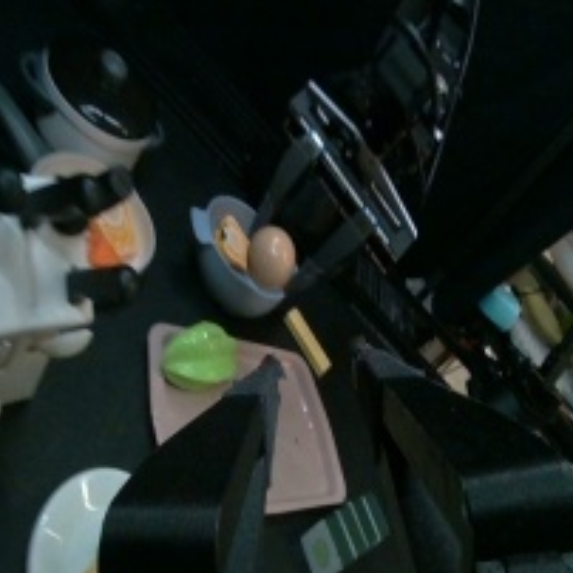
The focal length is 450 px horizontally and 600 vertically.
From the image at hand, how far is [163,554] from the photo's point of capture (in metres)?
0.07

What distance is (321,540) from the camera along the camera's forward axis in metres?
0.41

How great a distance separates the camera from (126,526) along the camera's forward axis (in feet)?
0.23

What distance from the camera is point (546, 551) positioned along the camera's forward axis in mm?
69

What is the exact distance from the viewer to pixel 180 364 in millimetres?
403

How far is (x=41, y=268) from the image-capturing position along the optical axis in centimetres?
25.8

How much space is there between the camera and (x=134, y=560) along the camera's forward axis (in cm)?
7.0

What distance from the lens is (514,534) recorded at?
0.224ft
